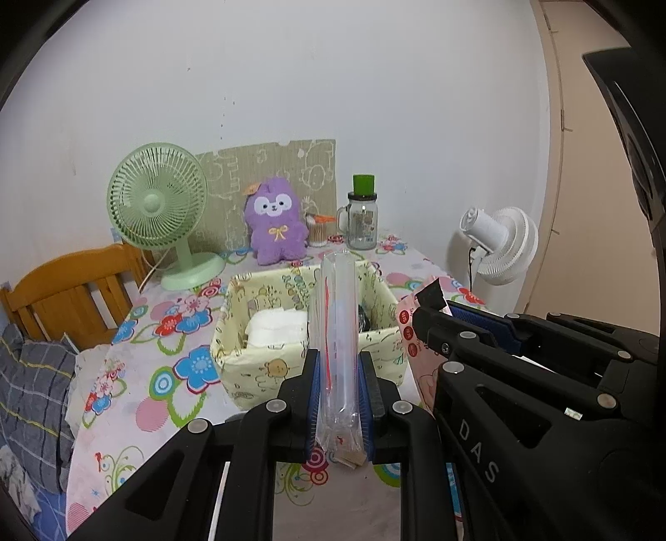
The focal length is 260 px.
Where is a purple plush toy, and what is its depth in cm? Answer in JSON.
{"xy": [274, 209], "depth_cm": 56.2}
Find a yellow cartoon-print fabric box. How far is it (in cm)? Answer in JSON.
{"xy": [253, 374], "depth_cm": 21.6}
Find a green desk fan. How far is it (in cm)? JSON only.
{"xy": [158, 188], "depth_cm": 34.7}
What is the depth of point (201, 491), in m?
0.043
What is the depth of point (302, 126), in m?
0.564
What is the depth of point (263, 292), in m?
0.344
